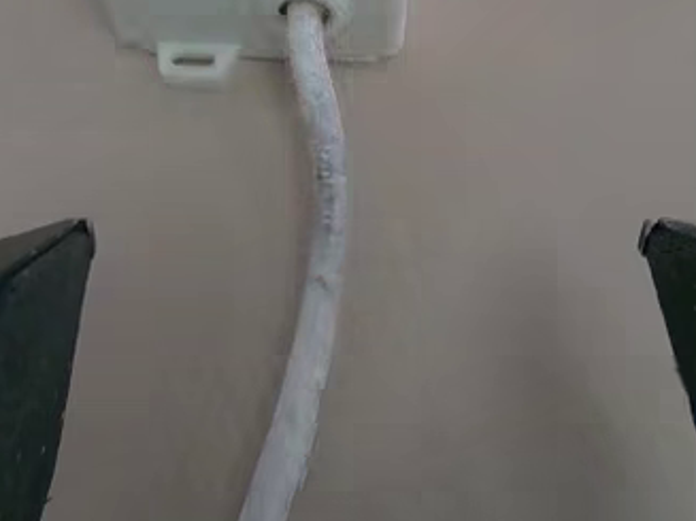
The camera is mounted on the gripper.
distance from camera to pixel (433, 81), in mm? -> 154
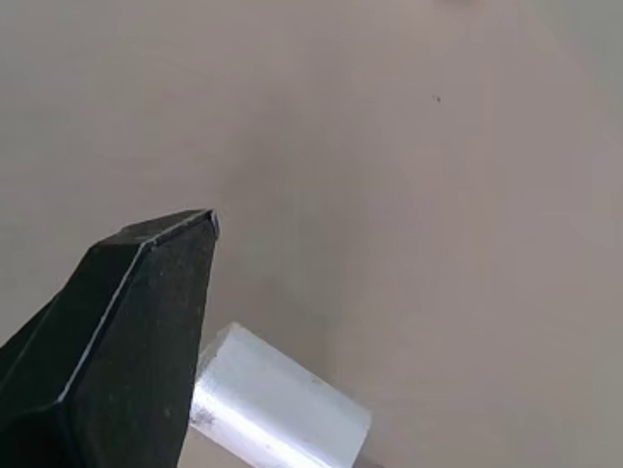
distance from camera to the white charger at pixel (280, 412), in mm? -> 177
